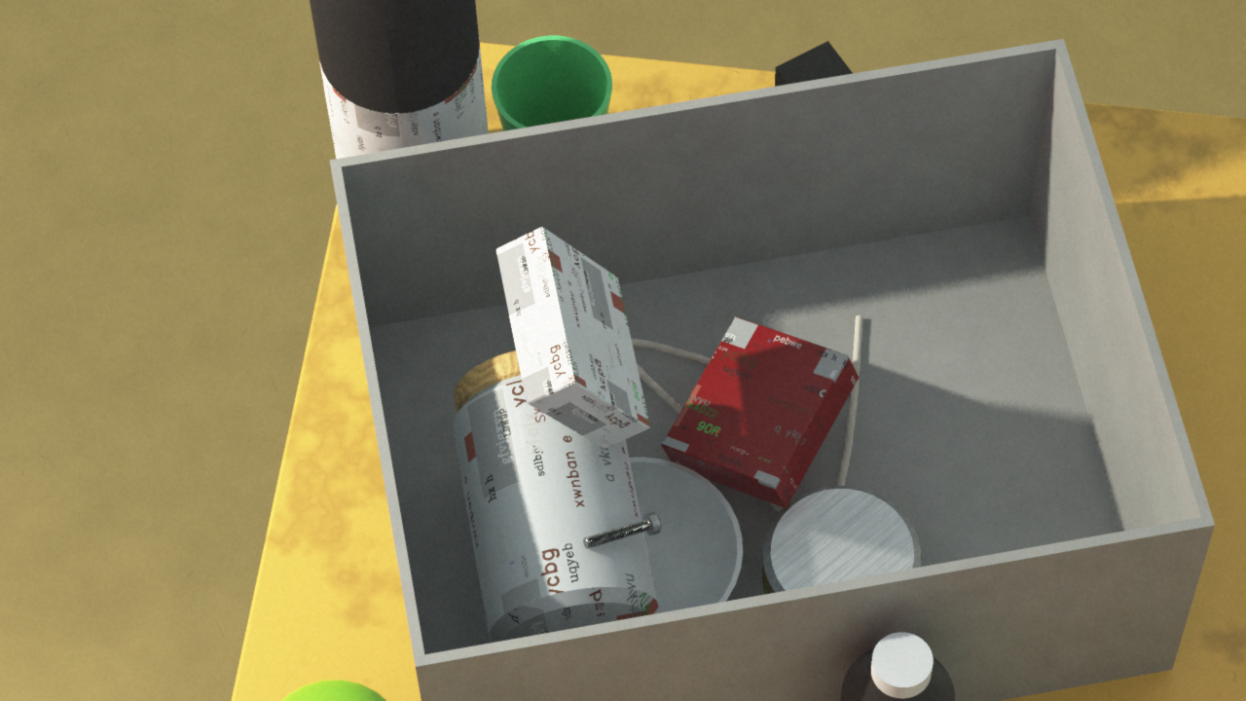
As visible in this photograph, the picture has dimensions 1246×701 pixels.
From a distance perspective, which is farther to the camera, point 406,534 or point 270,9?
point 270,9

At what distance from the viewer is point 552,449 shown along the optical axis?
171.1 cm

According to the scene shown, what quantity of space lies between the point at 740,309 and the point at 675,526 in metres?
0.15

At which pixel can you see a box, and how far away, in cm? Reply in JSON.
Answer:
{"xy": [760, 411], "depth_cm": 179.5}

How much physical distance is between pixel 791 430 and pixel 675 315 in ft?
0.47

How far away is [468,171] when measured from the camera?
1.78 metres

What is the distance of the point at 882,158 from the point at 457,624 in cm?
35.0

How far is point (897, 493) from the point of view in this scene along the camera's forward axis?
1.83 metres

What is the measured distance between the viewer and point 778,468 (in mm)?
1774

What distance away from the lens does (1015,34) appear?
9.071 ft

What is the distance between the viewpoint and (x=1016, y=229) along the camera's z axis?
192.1cm

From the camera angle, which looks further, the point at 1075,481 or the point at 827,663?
the point at 1075,481

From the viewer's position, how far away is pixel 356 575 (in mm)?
1819

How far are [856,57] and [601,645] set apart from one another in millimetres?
1216

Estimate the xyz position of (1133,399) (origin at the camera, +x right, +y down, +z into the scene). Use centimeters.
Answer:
(26.8, 2.6, 174.0)

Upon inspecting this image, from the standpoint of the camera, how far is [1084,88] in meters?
2.74

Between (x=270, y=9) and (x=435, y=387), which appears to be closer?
(x=435, y=387)

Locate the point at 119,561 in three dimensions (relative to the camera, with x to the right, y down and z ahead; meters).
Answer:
(-0.386, 0.161, 2.533)
